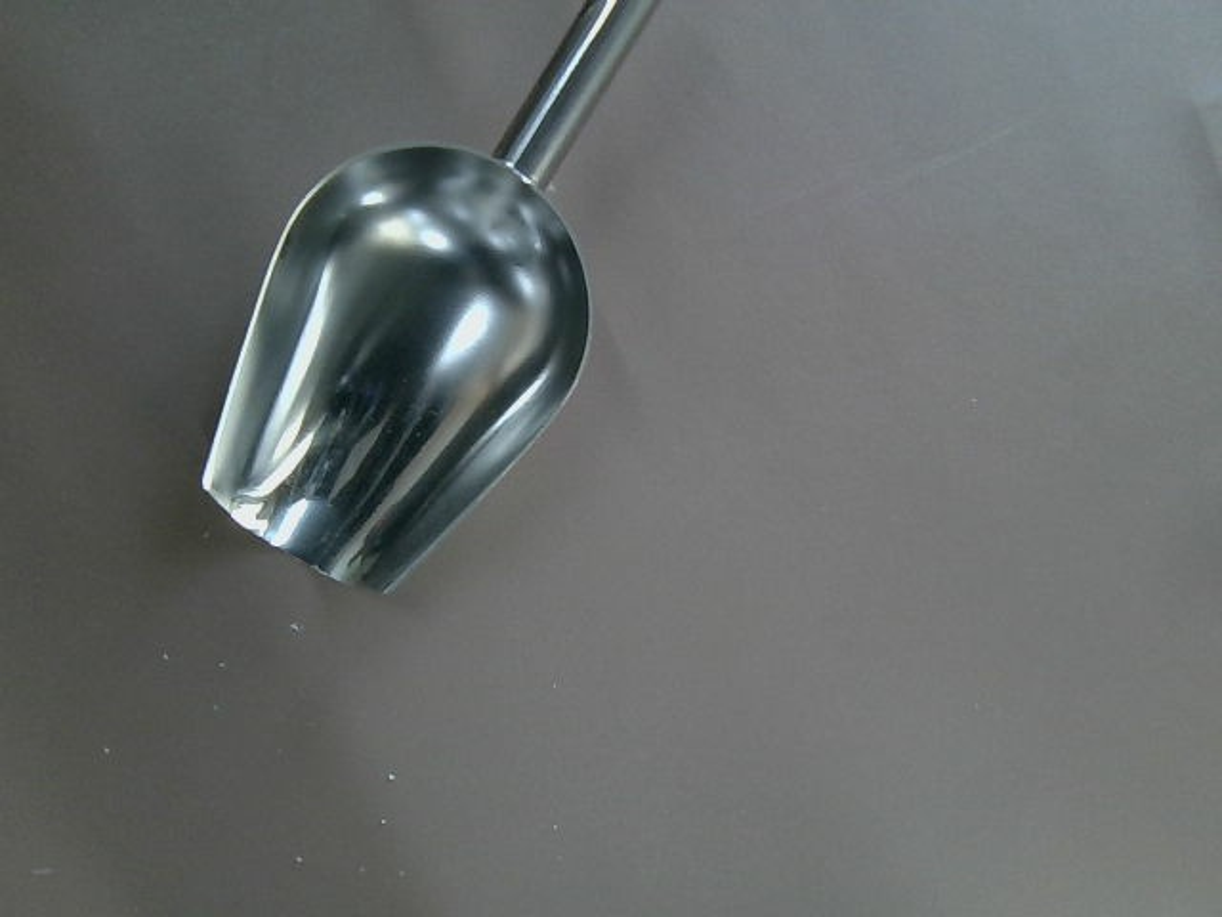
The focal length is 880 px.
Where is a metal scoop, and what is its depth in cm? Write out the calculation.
Position in the image: (413, 348)
Edge pixels: (290, 221), (589, 321)
Size in the image = √((589 - 290)² + (321 - 221)²) = 315 px
Real size ≈ 9.3 cm
Distance = focal length · real size / size in the image = 880 · 9.3 / 315 = 26.0 cm
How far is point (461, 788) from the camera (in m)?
0.314
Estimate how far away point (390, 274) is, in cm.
27.1
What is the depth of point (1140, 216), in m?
0.334
